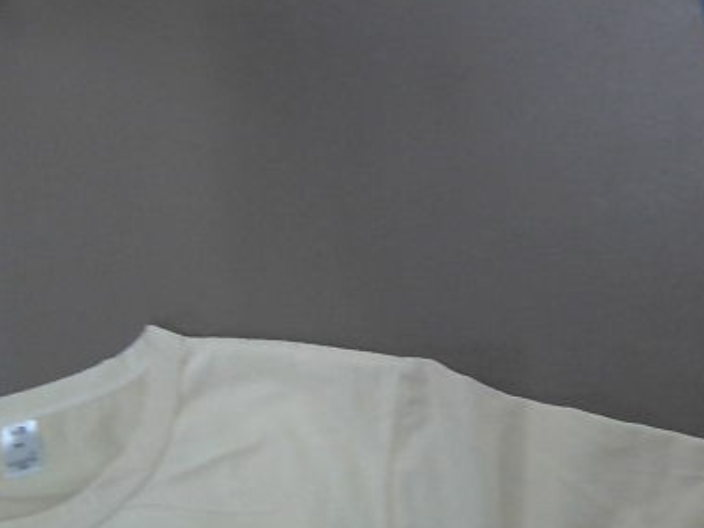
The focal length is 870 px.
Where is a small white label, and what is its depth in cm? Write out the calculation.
Pixel: (19, 440)
Endpoints: (19, 423), (25, 473)
Size in the image = √((25 − 19)² + (473 − 423)²) = 50 px
Physical size ≈ 2.6 cm
Distance = focal length × physical size ÷ size in the image = 870 × 2.6 ÷ 50 = 45.2 cm
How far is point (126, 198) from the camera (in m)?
0.457
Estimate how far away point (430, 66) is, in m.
0.434
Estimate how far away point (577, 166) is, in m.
0.404
